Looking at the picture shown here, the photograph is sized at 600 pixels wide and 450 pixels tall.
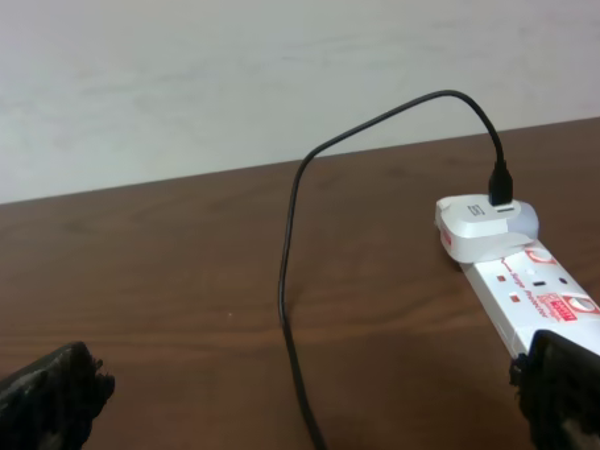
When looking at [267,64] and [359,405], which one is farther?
[267,64]

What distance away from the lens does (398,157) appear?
569mm

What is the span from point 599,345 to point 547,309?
1.40 inches

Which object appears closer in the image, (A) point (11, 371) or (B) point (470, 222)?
(B) point (470, 222)

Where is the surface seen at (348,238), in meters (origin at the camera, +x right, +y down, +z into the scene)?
(0.049, 0.013, 0.429)

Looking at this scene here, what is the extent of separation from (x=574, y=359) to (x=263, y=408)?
0.770ft

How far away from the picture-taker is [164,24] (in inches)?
20.52

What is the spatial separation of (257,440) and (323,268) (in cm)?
16.9

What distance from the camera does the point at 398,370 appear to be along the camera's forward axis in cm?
28.8

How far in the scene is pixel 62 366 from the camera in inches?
3.25

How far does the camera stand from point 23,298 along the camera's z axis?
1.435 feet

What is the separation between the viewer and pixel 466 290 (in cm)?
34.0

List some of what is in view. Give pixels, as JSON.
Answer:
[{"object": "cable", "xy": [282, 289]}]

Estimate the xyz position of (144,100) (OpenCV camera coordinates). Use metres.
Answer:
(-0.209, -0.167, 0.571)

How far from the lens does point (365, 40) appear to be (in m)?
0.535

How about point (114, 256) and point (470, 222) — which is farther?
point (114, 256)

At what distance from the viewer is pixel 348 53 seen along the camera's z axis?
0.543 metres

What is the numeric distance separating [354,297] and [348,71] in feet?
1.073
